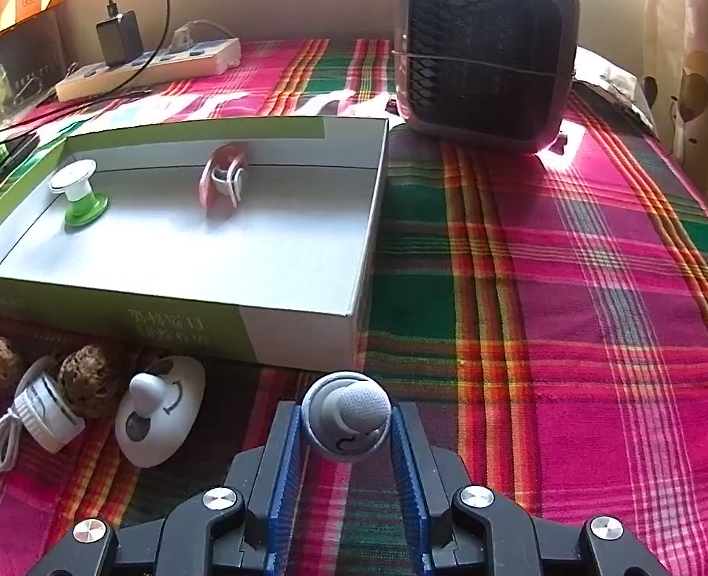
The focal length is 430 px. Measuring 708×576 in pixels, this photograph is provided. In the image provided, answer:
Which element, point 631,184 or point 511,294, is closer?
point 511,294

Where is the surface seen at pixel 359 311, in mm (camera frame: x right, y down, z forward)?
(2, 8, 151)

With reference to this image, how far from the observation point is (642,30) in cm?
42.3

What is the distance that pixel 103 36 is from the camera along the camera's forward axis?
15.75 inches

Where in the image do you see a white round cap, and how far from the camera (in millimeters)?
(46, 408), 125 millimeters

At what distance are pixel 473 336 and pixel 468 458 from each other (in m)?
0.053

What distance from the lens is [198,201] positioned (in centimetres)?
23.9

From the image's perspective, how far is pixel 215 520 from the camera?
0.226ft

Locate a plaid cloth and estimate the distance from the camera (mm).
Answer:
(557, 327), 173 mm

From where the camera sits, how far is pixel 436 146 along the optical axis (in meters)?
0.278

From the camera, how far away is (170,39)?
534 mm

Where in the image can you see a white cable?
[5,440]

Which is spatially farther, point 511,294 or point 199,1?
point 199,1

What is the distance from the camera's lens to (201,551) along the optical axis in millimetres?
61

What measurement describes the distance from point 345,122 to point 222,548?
0.221 meters

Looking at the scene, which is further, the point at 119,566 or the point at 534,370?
the point at 534,370

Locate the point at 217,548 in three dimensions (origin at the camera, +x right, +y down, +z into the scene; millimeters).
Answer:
(-25, 47, 66)

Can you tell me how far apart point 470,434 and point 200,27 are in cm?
54.5

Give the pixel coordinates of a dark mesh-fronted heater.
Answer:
[486, 53]

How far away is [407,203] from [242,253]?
0.094 metres

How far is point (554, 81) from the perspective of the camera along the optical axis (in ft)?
0.722
